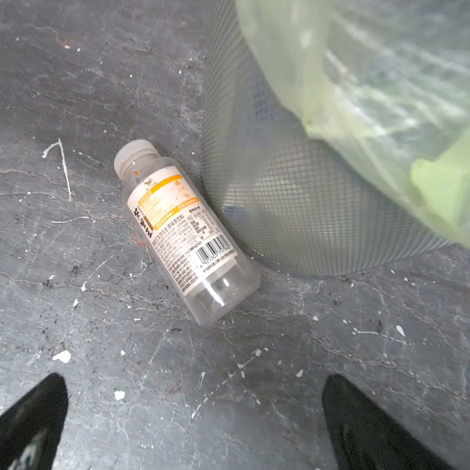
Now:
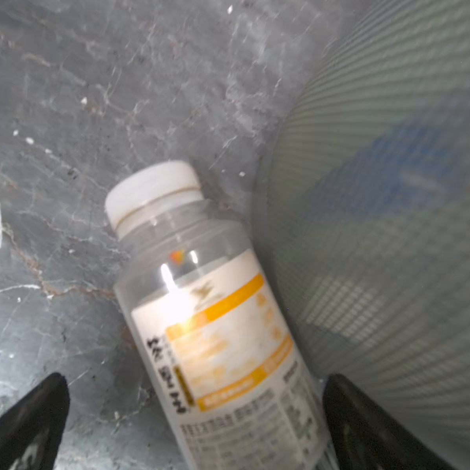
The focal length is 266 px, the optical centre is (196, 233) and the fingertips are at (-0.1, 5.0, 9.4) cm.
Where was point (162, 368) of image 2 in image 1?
[140, 220]
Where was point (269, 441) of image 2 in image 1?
[183, 234]
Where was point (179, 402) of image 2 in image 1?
[149, 231]
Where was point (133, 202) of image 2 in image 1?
[123, 157]
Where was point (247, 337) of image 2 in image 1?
[169, 196]
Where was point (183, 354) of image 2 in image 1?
[145, 210]
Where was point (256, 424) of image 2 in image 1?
[177, 228]
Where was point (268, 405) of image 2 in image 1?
[181, 220]
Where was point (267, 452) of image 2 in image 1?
[182, 238]
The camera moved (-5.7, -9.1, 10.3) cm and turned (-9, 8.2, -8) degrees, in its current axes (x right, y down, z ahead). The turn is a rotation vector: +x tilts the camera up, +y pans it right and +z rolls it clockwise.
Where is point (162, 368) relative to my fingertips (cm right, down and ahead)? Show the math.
In image 1: (140, 220)
Lens distortion: small
With the camera's turn undone = (140, 220) rotated by (9, -8.2, 8) degrees = (103, 165)
Parallax in y = 165 − 368 = -203 px
Pixels from centre = 165 − 233 = -68 px
Depth = (focal length × move down − pixels from centre × move ahead) / parallax = (266 × (-9.1) − (-68) × 10.3) / (-203) = (-2420.6 − (-700.4)) / (-203) = -1720.2 / (-203) = 8.5 cm
Right of the camera ≈ -1.1 cm
Down from the camera ≈ 4.0 cm
Offset = (right, down, depth) − fingertips = (-1.1, 4.0, 8.5) − (-0.1, 5.0, 9.4) = (-1.0, -1.0, -0.9) cm
Between the fingers? maybe
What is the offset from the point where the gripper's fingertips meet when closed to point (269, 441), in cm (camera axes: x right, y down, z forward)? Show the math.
In image 1: (183, 234)
Lens distortion: small
With the camera's turn undone = (183, 234) rotated by (9, -8.2, 8) degrees = (147, 187)
Parallax in y = 187 − 441 = -254 px
Pixels from centre = 187 − 233 = -46 px
Depth = (focal length × move down − pixels from centre × move ahead) / parallax = (266 × (-9.1) − (-46) × 10.3) / (-254) = (-2420.6 − (-473.8)) / (-254) = -1946.8 / (-254) = 7.7 cm
Right of the camera ≈ 2.1 cm
Down from the camera ≈ 5.6 cm
Offset = (right, down, depth) − fingertips = (2.1, 5.6, 7.7) − (-0.1, 5.0, 9.4) = (2.2, 0.6, -1.7) cm
Between the fingers? maybe
